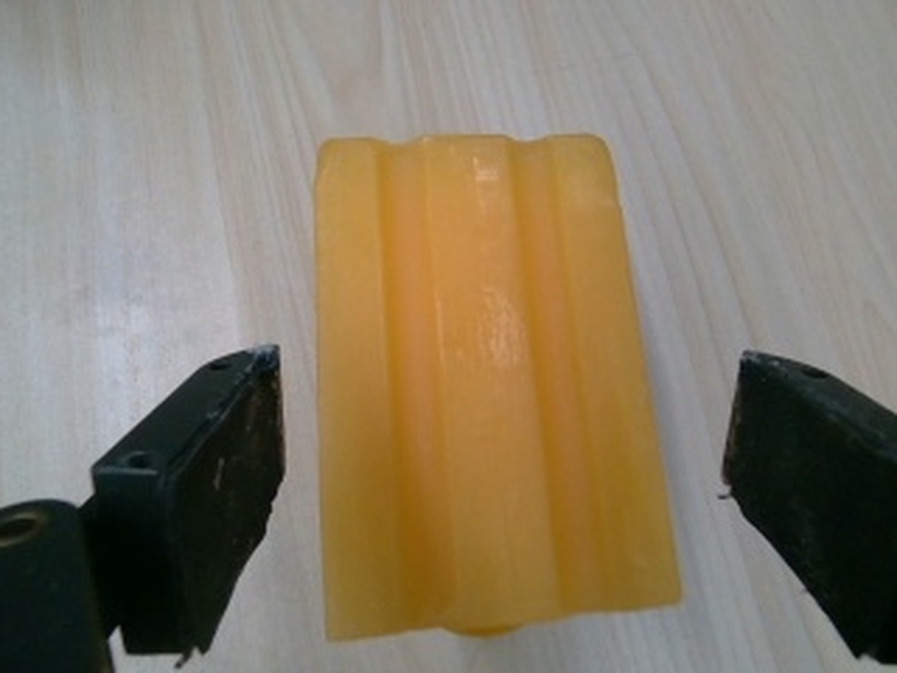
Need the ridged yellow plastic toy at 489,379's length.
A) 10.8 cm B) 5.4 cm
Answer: A
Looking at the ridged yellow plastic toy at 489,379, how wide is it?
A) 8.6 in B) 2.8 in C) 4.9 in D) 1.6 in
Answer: B
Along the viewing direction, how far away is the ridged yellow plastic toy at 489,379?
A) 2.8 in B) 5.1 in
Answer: B
